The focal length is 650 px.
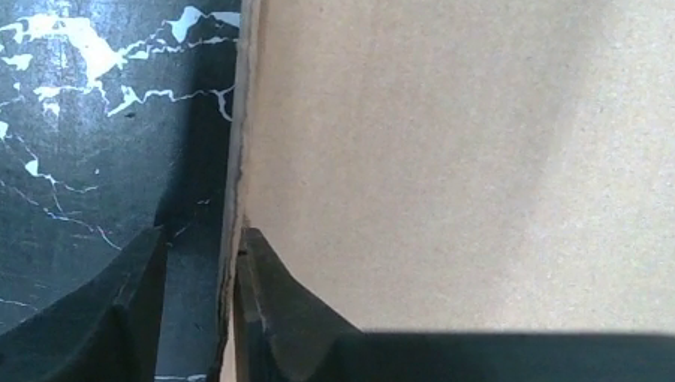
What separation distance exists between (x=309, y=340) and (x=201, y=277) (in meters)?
0.079

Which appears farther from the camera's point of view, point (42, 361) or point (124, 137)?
point (124, 137)

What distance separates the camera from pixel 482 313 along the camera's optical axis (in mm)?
168

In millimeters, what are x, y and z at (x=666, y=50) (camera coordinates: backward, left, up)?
(-148, -68, 30)

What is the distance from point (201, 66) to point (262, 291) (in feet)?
0.189

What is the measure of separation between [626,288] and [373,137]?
7.4cm

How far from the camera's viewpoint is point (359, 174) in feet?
0.491

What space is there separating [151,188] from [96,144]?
0.016 meters

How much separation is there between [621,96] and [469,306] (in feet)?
0.193

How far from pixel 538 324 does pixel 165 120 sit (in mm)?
104

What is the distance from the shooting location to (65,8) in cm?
12.8

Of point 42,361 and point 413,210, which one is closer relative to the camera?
point 42,361

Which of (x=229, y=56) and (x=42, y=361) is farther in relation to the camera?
(x=229, y=56)

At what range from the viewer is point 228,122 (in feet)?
0.465

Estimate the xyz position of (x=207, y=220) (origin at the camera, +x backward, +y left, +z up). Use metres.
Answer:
(-0.150, 0.031, -0.007)

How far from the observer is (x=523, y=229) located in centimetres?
16.0

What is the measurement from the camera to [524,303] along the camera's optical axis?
0.551ft

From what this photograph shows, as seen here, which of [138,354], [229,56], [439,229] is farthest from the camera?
[439,229]

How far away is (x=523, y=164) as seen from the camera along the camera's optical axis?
0.153 metres

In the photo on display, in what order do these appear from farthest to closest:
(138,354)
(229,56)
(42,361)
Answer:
(229,56)
(138,354)
(42,361)

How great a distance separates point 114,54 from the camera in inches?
5.23

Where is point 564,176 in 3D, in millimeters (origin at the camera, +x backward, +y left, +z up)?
(-156, -50, 4)

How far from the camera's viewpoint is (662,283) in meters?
0.170
